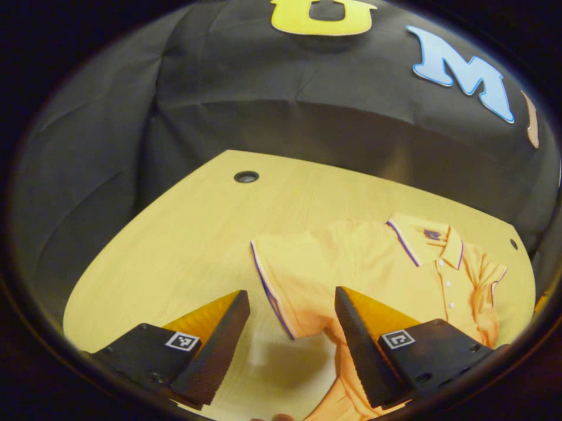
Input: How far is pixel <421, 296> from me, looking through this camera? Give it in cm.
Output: Around 17.1 cm
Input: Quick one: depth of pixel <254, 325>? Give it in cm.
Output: Around 15.6 cm
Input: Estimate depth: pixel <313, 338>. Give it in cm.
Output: Around 14.5 cm
